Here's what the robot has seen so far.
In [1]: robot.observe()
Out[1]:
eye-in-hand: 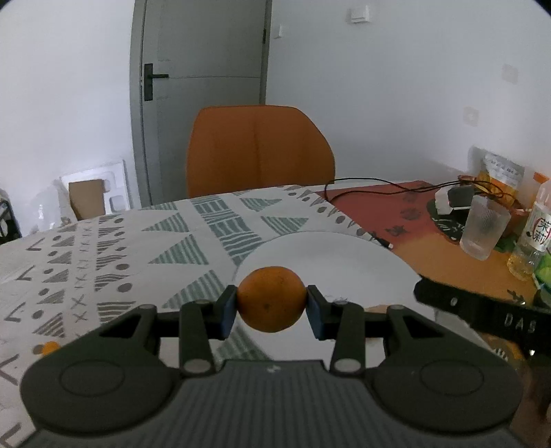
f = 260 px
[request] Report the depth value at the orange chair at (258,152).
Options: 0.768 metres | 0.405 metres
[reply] 0.768 metres
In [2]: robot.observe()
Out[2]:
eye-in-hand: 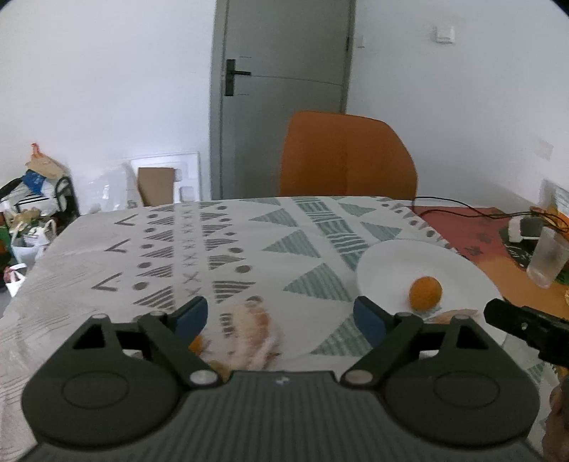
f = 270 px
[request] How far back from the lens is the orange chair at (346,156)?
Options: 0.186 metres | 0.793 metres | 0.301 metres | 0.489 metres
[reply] 0.793 metres
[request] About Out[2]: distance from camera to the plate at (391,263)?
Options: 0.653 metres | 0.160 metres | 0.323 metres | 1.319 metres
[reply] 0.323 metres
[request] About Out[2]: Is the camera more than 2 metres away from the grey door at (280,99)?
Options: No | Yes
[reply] No
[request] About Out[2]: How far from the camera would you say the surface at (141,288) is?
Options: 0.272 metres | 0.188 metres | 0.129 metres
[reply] 0.272 metres
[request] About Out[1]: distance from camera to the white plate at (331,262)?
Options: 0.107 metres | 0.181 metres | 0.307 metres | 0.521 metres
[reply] 0.307 metres
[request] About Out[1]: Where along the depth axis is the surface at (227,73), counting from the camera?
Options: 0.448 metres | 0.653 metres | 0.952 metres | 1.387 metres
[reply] 1.387 metres
